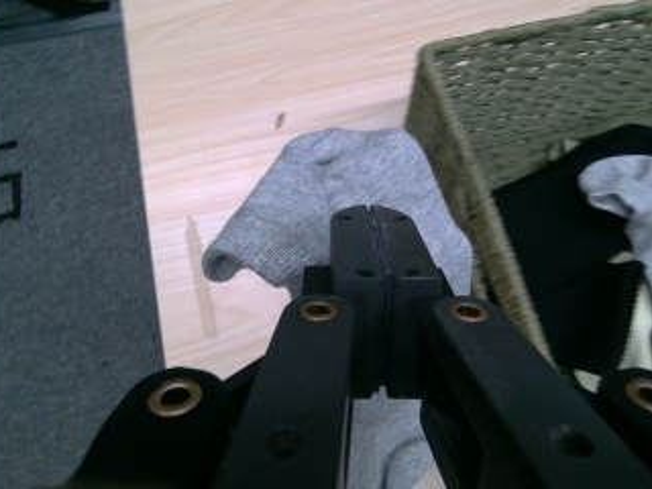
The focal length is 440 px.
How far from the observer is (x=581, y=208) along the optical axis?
0.29 m

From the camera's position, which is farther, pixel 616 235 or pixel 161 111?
pixel 161 111

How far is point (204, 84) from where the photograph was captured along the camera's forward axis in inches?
14.12

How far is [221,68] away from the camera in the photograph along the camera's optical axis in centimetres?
36.3

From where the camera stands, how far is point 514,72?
10.09 inches

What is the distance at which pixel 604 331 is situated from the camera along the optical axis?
0.25 m

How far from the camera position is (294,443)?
0.173 feet

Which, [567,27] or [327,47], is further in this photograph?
[327,47]

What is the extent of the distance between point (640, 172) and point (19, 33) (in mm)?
1422

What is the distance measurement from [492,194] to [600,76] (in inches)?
3.91

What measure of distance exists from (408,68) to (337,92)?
0.06 metres

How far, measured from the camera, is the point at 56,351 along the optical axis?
0.91 m

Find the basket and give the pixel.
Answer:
[477,153]

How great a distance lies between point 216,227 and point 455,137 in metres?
0.18

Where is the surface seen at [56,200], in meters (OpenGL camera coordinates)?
(-0.610, 0.099, -1.012)

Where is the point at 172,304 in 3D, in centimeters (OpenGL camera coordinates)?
(-10.5, -4.1, -30.4)

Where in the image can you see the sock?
[314,198]

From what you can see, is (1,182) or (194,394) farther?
(1,182)

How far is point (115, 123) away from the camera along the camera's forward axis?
107.3 cm
